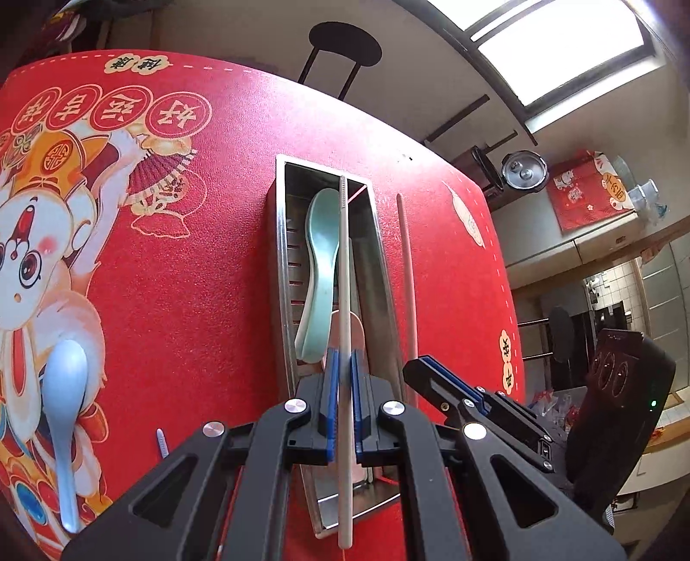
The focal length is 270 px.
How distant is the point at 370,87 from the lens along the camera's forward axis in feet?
2.981

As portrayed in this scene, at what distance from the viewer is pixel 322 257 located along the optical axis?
0.207m

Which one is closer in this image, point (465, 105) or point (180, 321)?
point (180, 321)

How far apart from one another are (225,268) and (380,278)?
0.403ft

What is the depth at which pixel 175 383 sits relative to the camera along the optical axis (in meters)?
0.141

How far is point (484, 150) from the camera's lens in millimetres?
1239

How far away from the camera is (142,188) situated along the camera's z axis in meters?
0.157

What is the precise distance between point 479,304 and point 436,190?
19.7cm

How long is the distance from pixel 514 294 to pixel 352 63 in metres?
1.998

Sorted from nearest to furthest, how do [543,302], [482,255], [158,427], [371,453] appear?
[371,453], [158,427], [482,255], [543,302]

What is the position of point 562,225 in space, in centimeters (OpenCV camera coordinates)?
(132.9, -37.5, 116.1)

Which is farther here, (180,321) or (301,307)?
(301,307)

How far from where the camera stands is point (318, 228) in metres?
0.217

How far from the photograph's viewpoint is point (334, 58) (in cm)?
75.3

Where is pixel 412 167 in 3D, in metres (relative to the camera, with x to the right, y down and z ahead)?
(0.111, -0.191, 0.383)

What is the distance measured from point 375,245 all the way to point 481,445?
18.4 cm

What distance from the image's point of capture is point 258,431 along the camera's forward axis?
0.219ft
